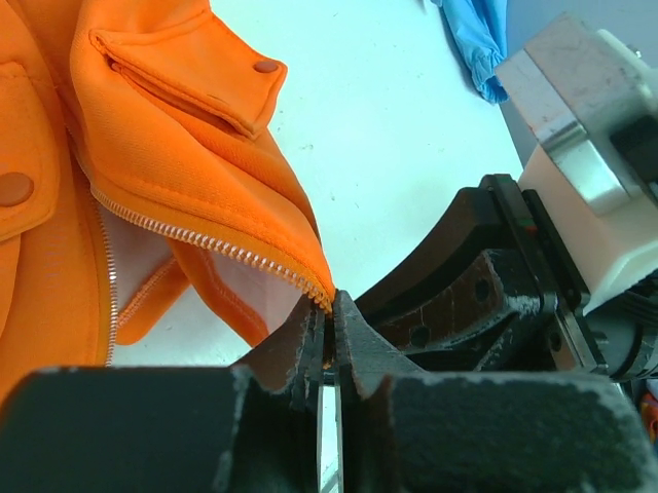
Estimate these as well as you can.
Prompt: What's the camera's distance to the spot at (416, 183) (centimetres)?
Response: 45.4 cm

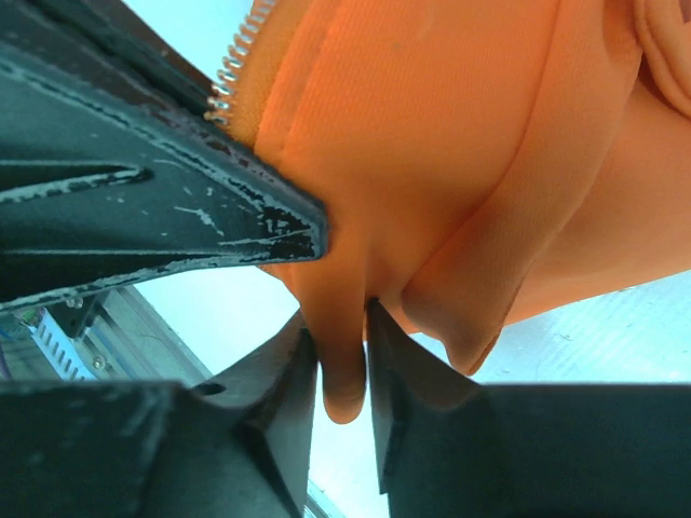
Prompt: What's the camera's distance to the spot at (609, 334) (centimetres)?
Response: 20.5 cm

